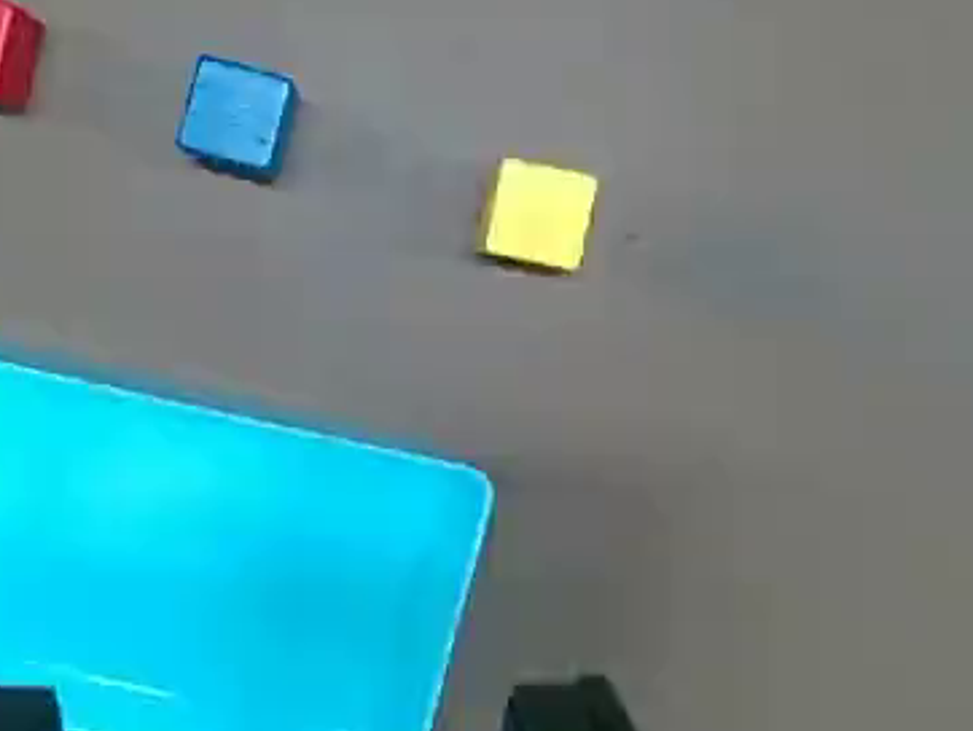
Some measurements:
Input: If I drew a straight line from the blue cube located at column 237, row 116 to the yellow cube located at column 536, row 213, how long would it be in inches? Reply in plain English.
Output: About 6.2 inches, straight-line.
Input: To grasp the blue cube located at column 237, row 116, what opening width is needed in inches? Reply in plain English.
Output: Just about 2.0 inches.
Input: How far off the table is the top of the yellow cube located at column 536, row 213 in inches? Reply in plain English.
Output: It reaches 1.9 inches.
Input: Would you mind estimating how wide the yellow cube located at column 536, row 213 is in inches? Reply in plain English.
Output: 2.0 inches
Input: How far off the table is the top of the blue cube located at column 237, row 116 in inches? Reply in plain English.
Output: It reaches 2.0 inches.
